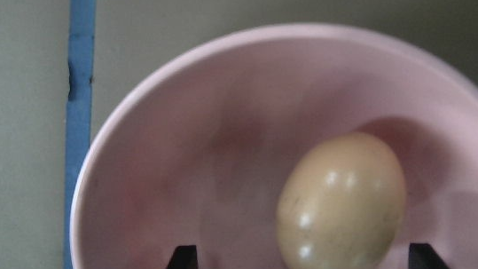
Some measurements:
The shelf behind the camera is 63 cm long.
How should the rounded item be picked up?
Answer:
Grip it gently around its sides with light, even pressure, in case it is fragile.
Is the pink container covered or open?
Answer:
It is open at the top.
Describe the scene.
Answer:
A smooth, tan, egg-like object sits inside a round pink container on a grayish surface. A strip of blue tape runs along the left side, and dark gripper tips show at the bottom edge.
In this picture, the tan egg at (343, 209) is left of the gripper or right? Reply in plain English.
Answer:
Right, judging by the image.
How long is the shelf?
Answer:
63 cm
